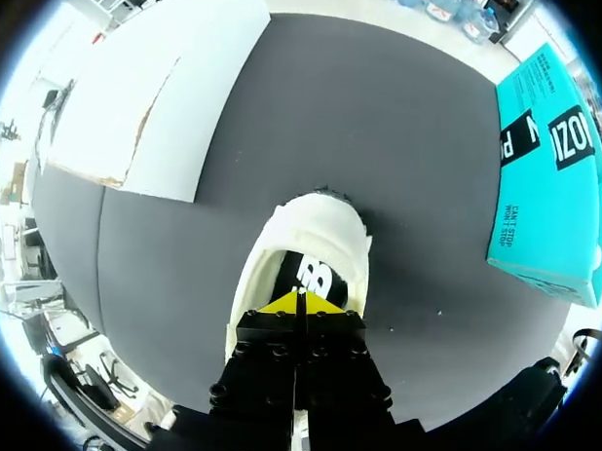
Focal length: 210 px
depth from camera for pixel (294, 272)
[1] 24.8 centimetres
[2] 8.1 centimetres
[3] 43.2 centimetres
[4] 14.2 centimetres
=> [4] 14.2 centimetres
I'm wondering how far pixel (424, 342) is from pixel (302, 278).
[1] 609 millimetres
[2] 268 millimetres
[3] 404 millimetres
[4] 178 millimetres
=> [4] 178 millimetres
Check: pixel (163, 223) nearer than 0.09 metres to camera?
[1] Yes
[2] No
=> [2] No
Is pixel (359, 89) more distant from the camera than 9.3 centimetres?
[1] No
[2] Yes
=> [2] Yes
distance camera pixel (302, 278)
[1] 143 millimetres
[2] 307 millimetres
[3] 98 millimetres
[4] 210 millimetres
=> [1] 143 millimetres
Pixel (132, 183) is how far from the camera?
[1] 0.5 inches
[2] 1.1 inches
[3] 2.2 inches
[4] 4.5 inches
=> [4] 4.5 inches
